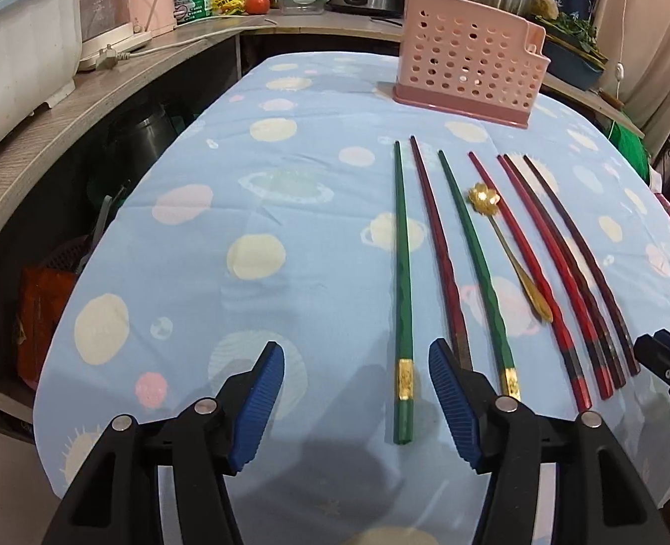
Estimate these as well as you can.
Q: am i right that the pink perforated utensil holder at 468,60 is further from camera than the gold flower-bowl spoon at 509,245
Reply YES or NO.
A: YES
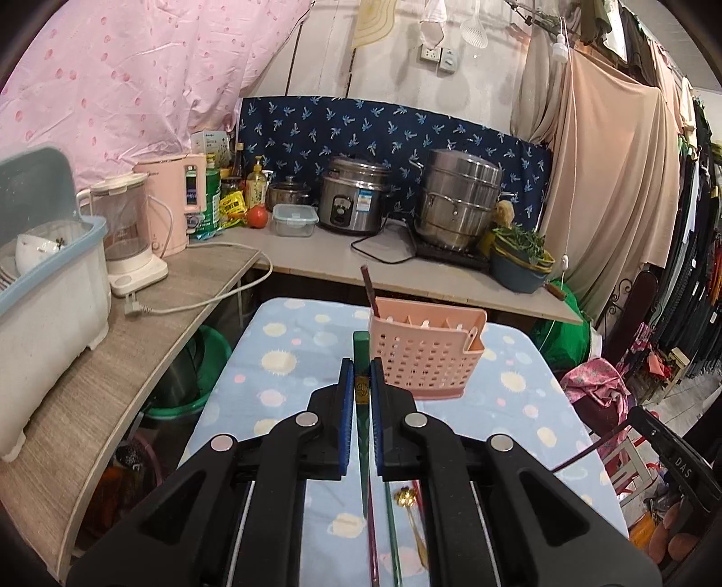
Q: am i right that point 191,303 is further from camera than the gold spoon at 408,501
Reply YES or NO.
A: YES
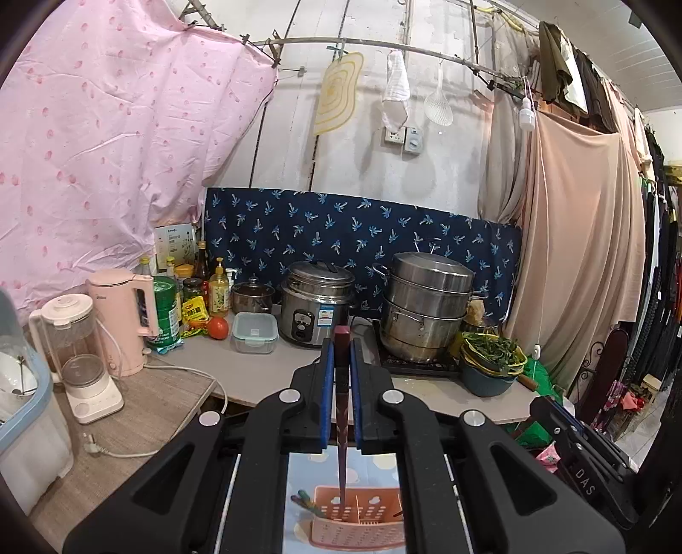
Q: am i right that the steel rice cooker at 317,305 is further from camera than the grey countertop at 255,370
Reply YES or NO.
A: YES
